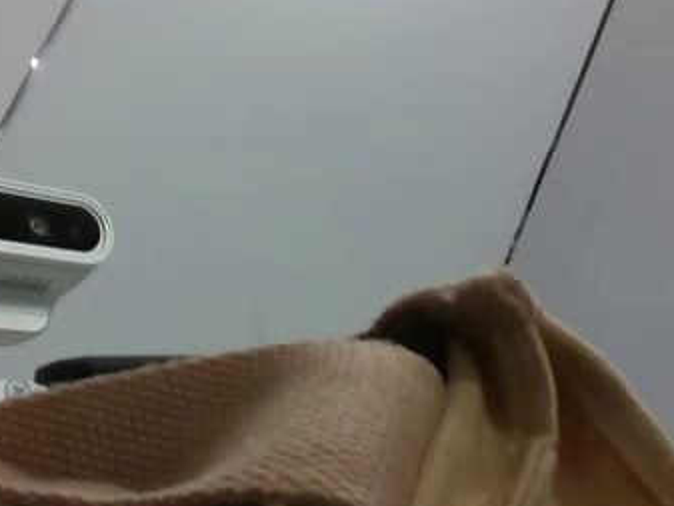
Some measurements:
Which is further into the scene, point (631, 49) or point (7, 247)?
Point (631, 49).
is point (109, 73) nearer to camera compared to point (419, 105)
Yes
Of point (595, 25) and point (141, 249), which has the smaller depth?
Point (141, 249), it seems.
